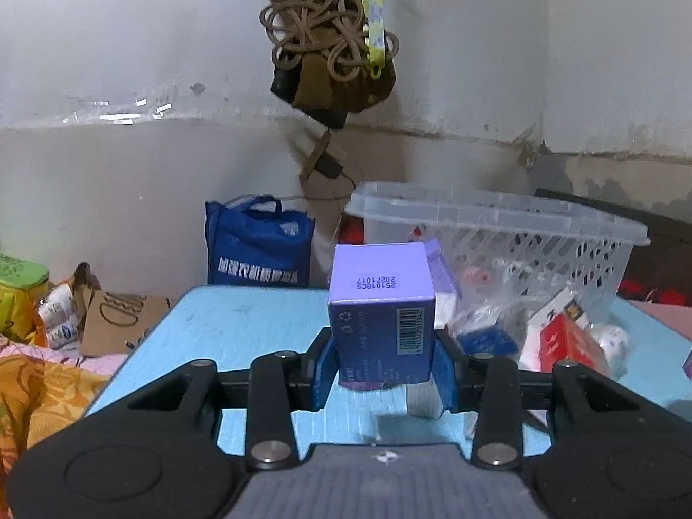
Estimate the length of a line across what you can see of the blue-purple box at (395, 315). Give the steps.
Actual span ≈ 3.5 cm
Opposite edges: (329, 317), (434, 315)
Span in the image = √((434 - 329)² + (317 - 315)²) = 105 px
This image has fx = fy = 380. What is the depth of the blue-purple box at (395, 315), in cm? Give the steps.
Distance from the camera = focal length × actual span / span in the image = 380 × 3.5 / 105 = 12.7 cm
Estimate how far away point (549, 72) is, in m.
1.284
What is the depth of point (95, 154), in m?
0.724
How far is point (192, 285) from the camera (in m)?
0.924
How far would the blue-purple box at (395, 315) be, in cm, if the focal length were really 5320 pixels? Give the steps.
Distance from the camera = focal length × actual span / span in the image = 5320 × 3.5 / 105 = 177.3 cm
